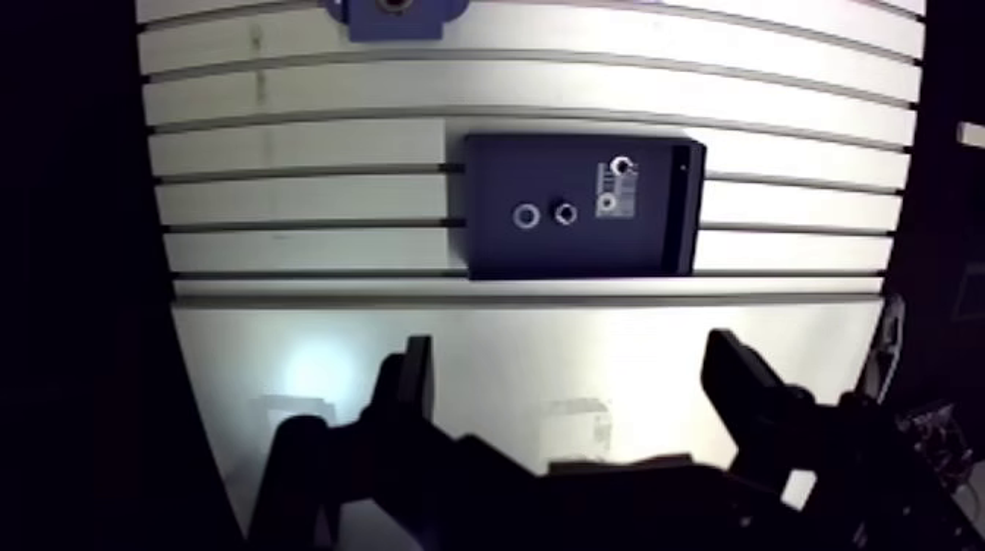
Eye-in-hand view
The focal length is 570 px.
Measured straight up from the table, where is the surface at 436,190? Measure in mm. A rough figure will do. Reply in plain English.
Its height is 0 millimetres.
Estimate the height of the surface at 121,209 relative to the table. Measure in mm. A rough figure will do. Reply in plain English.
Its height is 29 millimetres.
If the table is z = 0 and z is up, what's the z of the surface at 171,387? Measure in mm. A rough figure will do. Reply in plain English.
It's 16 millimetres up.
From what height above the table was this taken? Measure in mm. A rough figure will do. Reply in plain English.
It's 483 millimetres up.
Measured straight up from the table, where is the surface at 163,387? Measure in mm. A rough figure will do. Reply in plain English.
Its height is 26 millimetres.
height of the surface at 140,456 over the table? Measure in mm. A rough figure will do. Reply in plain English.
Its height is 93 millimetres.
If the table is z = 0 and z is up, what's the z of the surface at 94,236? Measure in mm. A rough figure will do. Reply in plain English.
Its height is 68 millimetres.
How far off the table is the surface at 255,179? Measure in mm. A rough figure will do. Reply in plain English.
Its height is 0 millimetres.
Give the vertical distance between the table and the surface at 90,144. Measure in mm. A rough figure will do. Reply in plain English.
Its height is 51 millimetres.
